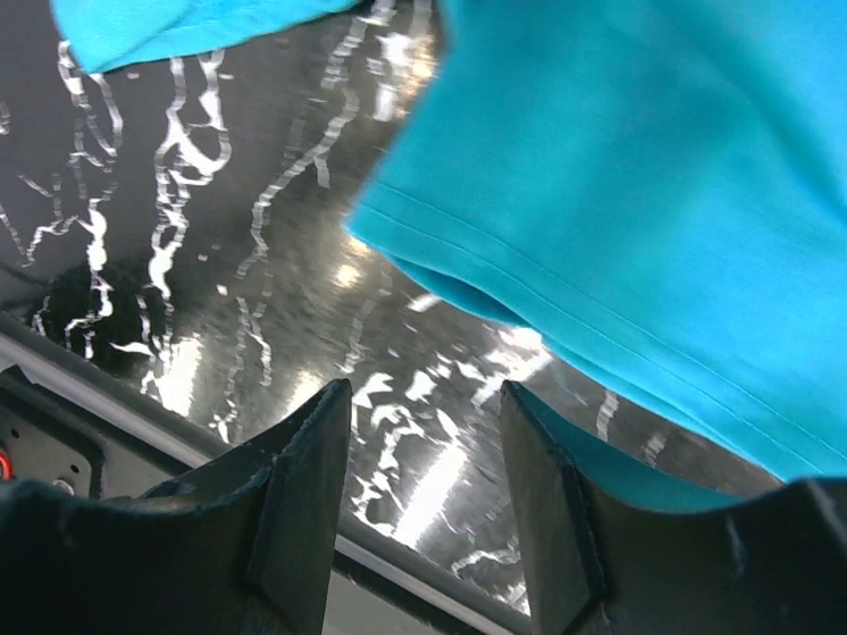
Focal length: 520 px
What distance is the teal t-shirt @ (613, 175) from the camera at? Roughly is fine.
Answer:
0.15 meters
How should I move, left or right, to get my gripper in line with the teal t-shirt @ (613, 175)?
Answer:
right
